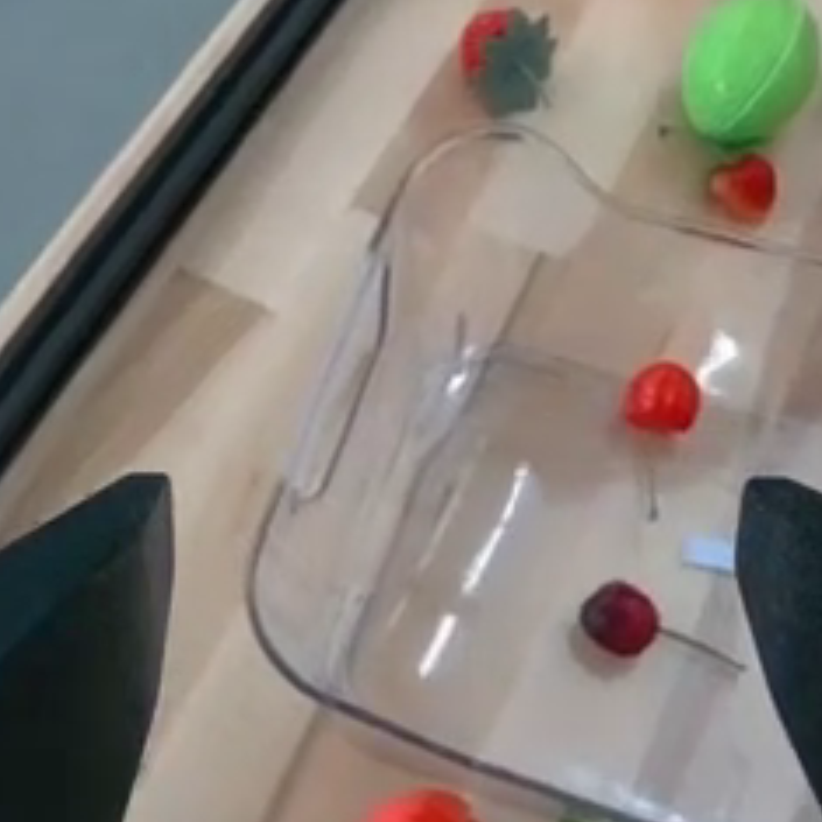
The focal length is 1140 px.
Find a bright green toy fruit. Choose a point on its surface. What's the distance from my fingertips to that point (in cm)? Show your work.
Where the fingertips would meet: at (461, 525), depth ≈ 11.0 cm
Bright green toy fruit: at (753, 47), depth ≈ 42.4 cm
Ahead = object depth − fingertip depth = 42.4 − 11.0 = 31.4 cm
Right of the fingertips ≈ 13.9 cm
Down from the fingertips ≈ -12.4 cm
Total distance = √(ahead² + right² + down²) = √(31.4² + 13.9² + (-12.4)²) = 36.5 cm
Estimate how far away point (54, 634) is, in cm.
7.4
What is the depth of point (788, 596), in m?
0.10
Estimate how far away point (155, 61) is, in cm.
160.9
